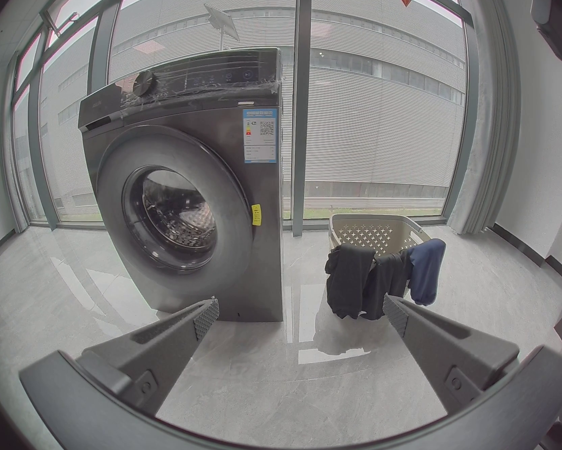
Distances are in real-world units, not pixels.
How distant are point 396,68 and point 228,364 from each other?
1800 mm

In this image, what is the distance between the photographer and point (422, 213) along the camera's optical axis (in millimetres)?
1312

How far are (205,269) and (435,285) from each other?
773mm

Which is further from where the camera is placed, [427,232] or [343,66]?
[427,232]

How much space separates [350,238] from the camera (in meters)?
0.743

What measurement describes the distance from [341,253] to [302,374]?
41.8 cm

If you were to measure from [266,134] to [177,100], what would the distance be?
0.201 m

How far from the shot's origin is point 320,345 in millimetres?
557

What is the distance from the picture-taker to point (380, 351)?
1.638 feet

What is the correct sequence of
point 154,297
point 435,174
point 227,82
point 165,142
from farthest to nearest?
point 435,174
point 154,297
point 165,142
point 227,82

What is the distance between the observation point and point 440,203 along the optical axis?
49.69 inches

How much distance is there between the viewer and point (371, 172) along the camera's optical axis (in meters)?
1.135

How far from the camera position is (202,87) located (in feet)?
0.872

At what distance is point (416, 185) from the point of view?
3.863 feet

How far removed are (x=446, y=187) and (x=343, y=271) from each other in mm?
1572

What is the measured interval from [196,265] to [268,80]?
0.485 m

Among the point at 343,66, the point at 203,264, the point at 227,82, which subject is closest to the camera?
the point at 227,82

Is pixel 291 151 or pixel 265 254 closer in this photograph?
pixel 265 254

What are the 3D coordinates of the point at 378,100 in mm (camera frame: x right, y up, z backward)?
(629, 819, -882)

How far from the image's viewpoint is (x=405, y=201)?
4.102 feet

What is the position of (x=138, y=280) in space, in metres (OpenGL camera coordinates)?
(-0.536, -0.213, -0.555)

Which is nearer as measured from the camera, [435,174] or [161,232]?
[161,232]

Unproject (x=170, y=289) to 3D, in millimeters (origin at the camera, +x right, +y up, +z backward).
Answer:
(-365, -215, -519)
